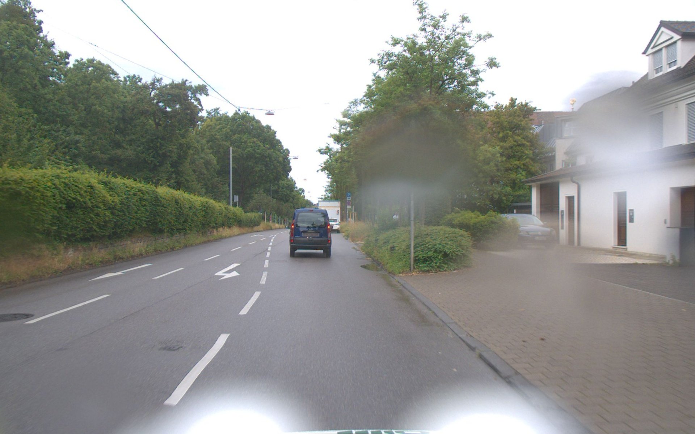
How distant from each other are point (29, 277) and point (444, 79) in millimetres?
12504

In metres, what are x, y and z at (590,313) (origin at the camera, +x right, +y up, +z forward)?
(3.39, -1.35, 8.34)

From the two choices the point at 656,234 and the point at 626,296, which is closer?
the point at 626,296

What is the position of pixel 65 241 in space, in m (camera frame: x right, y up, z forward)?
(-8.88, -0.82, 18.04)

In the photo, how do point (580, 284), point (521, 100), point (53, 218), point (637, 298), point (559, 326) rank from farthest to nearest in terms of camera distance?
point (521, 100) → point (53, 218) → point (580, 284) → point (637, 298) → point (559, 326)

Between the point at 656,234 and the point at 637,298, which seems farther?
the point at 656,234

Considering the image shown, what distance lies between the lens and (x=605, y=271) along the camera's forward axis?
14.5 meters

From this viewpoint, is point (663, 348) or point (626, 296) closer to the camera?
point (663, 348)

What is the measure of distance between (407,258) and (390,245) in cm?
381

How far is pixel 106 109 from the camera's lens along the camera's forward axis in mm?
41934

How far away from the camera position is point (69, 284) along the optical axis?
43.5ft

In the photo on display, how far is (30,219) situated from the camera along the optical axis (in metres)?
15.0

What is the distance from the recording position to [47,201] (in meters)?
15.6

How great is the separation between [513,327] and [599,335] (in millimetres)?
1169

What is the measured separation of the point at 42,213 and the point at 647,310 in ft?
46.8

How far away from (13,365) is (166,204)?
21.1 meters

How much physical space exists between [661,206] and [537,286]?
40.2ft

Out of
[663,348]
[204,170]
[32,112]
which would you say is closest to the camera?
[663,348]

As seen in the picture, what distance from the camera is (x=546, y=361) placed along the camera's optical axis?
5.96m

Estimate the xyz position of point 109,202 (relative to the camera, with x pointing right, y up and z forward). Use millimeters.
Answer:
(-8246, 349, 19770)

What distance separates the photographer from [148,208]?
24599mm

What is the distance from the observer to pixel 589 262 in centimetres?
1681

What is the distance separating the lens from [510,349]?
648 cm
